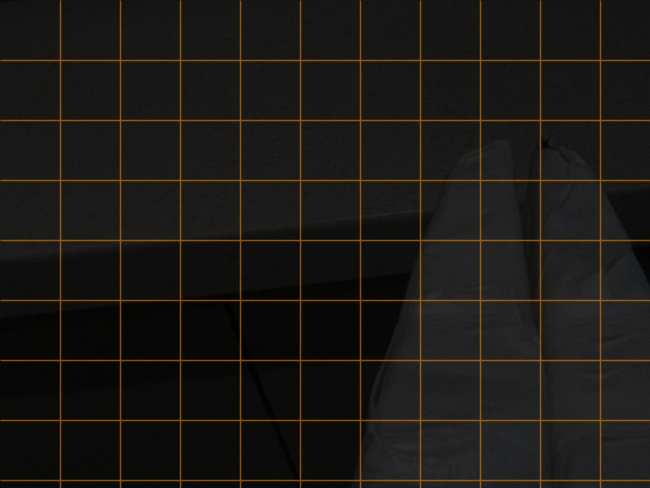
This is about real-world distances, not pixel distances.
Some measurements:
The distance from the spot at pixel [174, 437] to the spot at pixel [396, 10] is 27.1cm.
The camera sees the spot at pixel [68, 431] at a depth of 46.7cm.
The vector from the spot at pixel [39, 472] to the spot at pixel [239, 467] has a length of 11.2cm.
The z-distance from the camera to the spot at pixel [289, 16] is 46.5cm.
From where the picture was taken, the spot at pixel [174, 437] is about 47.5cm away.
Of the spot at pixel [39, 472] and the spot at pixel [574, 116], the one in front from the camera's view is the spot at pixel [574, 116].
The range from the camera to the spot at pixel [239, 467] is 49.8cm.
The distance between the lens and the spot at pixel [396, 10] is 45.1cm.
